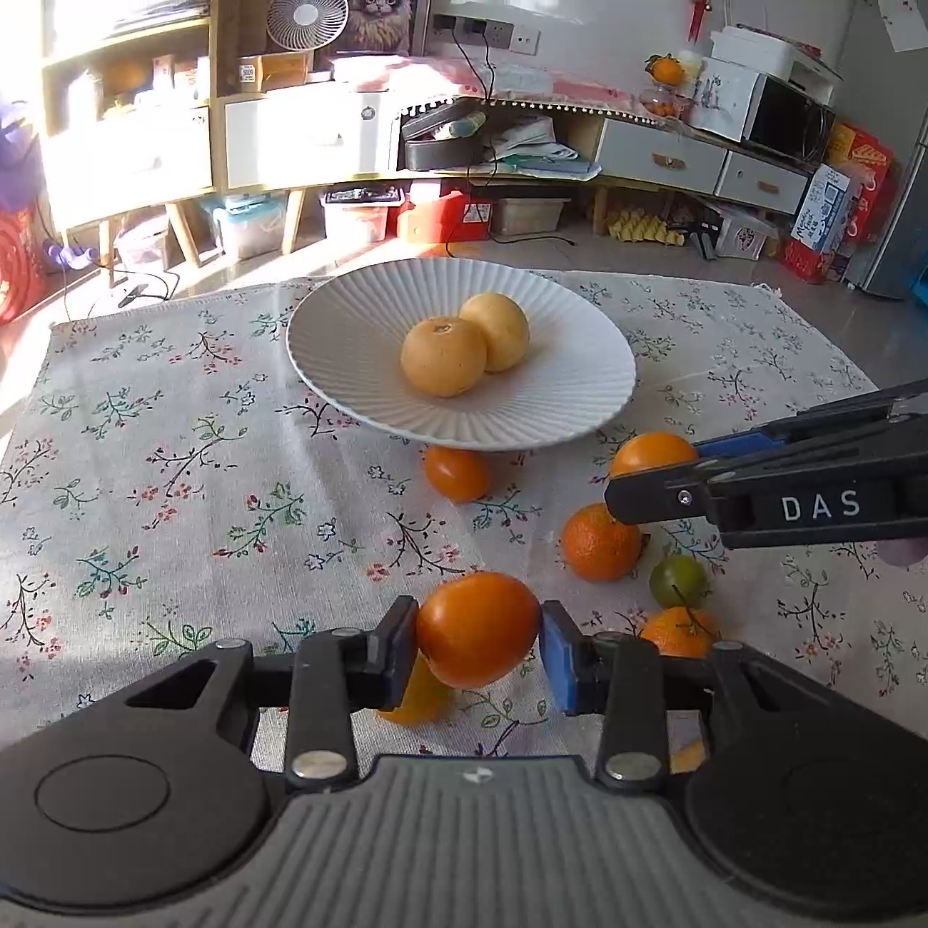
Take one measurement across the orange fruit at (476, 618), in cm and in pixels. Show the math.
Actual size ≈ 2.9 cm
Opposite edges: (461, 578), (500, 679)
Size in pixels = sqrt((500 - 461)^2 + (679 - 578)^2) = 108 px
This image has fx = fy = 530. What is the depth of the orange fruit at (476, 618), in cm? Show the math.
Distance = focal length * actual size / size in pixels = 530 * 2.9 / 108 = 14.2 cm
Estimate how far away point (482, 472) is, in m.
0.268
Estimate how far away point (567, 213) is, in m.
1.430
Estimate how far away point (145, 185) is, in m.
0.812
